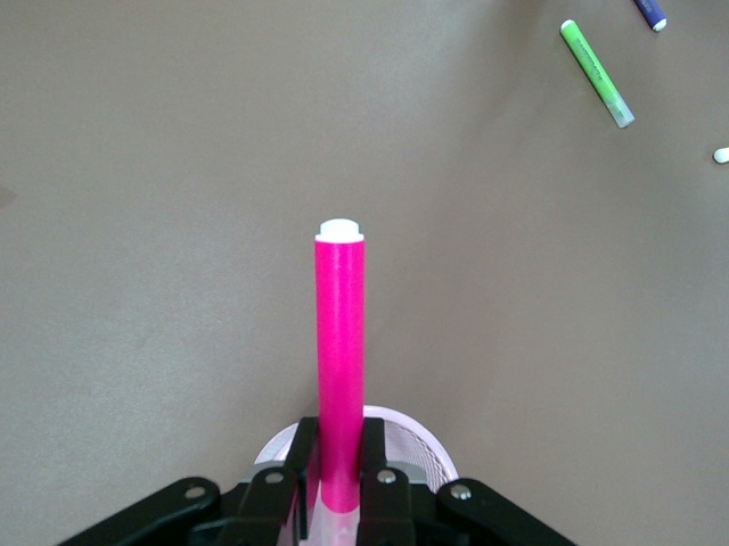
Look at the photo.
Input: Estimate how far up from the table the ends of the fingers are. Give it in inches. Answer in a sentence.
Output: The drop is 4.3 inches.
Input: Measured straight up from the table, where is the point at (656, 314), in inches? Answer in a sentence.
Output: It's 0.0 inches up.
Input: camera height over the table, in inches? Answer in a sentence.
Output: It's 11.0 inches up.
